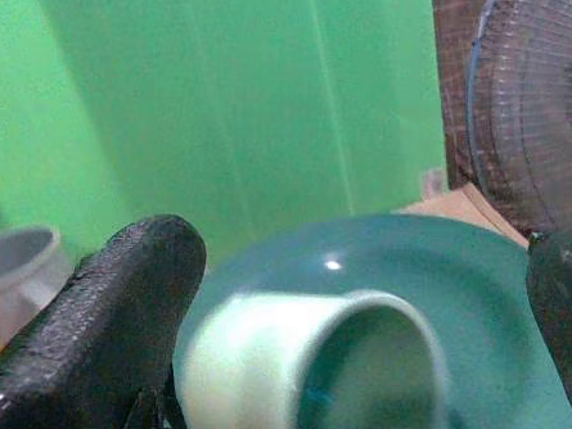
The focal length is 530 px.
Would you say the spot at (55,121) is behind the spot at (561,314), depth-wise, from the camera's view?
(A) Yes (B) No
(A) Yes

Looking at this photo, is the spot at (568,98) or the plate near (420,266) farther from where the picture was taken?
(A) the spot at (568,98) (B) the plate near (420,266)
(A) the spot at (568,98)

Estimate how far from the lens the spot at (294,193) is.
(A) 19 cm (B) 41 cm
(B) 41 cm

